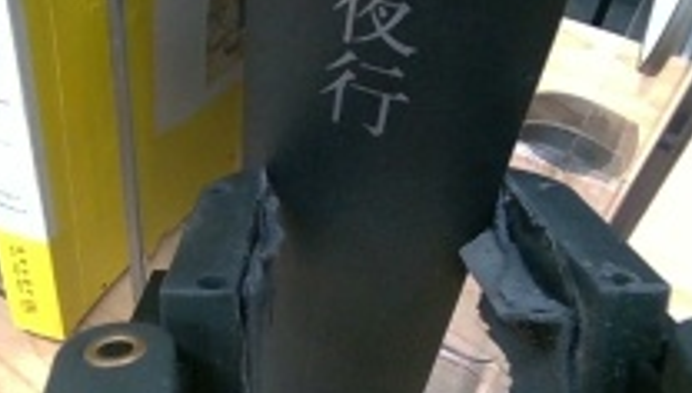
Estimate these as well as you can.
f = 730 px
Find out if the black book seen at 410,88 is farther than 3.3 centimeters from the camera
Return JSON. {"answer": true}
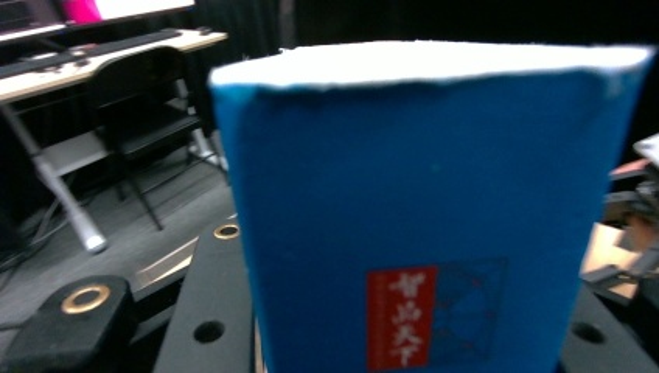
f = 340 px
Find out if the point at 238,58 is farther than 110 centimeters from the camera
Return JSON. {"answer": true}
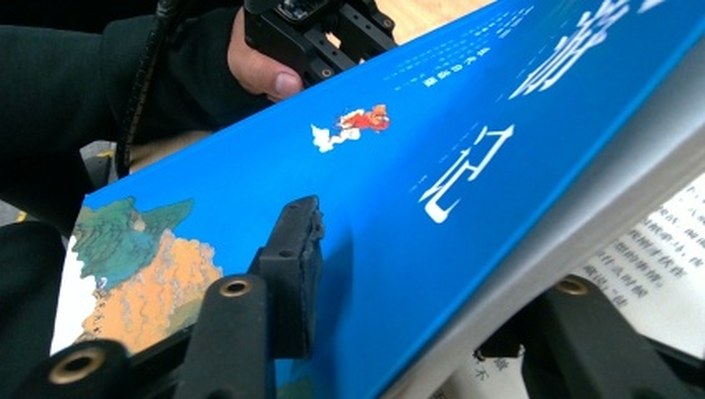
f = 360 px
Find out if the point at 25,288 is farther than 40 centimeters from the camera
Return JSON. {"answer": false}
